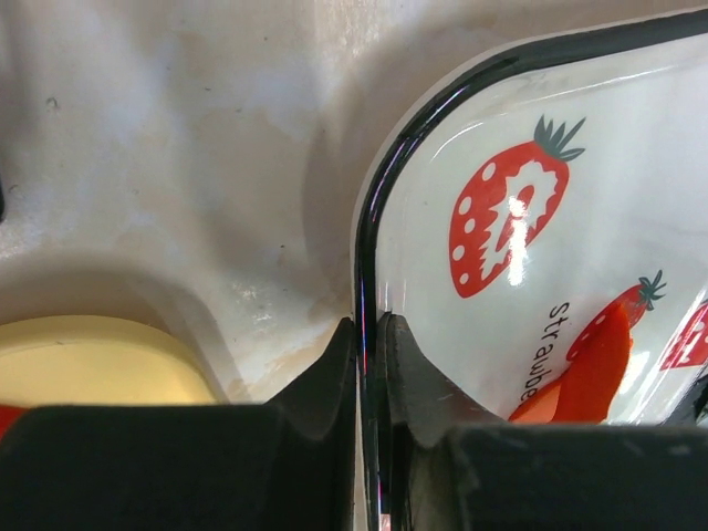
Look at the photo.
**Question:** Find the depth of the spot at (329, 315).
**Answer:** 0.156 metres.

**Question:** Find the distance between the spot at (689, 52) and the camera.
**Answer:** 0.142 metres.

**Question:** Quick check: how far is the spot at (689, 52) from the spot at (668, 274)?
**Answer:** 0.128 metres.

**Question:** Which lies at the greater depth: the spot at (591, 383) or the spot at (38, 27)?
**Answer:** The spot at (591, 383).

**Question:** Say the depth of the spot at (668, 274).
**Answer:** 0.233 metres.

